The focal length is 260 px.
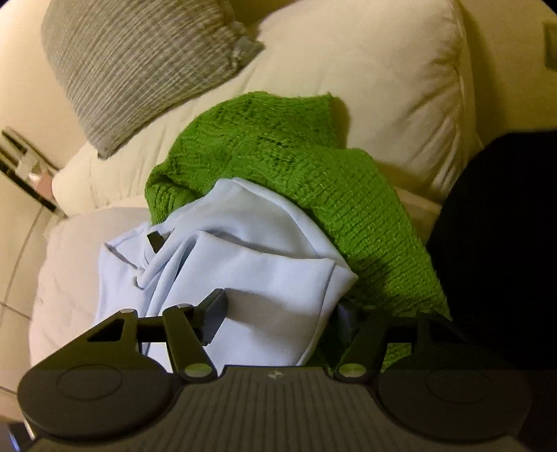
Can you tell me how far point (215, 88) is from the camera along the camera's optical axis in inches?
9.32

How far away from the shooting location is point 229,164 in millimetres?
230

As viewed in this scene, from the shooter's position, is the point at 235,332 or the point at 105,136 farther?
the point at 105,136

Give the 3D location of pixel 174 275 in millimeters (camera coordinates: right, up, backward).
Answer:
(-78, -26, -176)

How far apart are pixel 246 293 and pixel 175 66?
236mm

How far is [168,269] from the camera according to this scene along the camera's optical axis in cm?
18.0

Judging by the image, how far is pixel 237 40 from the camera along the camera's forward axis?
19.6 centimetres

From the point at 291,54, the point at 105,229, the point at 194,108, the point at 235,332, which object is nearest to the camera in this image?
the point at 235,332

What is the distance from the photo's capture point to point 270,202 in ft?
0.618

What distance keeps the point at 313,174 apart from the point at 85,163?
0.617 metres

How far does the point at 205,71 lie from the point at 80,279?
469 mm

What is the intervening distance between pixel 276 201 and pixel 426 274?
11.5 centimetres

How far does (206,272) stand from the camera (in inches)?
6.37

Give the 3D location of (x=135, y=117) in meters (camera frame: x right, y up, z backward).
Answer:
(-0.200, 0.169, -0.283)

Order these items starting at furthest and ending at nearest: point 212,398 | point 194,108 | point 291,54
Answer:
point 194,108 > point 291,54 > point 212,398

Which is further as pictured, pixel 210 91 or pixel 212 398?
pixel 210 91

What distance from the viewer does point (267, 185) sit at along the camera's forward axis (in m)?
0.203

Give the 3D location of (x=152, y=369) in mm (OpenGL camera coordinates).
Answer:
(-32, -32, -52)

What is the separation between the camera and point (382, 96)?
17.2cm

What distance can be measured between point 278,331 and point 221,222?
8.5 cm

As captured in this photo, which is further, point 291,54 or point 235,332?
point 291,54

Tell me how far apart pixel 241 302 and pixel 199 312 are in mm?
44

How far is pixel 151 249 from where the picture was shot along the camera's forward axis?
247mm
